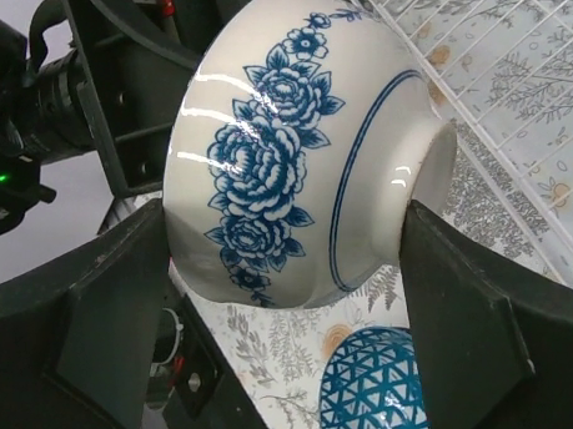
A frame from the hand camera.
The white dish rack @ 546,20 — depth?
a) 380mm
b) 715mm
a
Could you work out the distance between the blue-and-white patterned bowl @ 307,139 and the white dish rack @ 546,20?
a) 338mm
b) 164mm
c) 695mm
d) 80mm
a
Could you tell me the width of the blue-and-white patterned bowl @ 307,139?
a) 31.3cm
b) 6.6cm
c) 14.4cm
b
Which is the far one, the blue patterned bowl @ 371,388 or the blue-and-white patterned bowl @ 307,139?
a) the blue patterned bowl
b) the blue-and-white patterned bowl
a
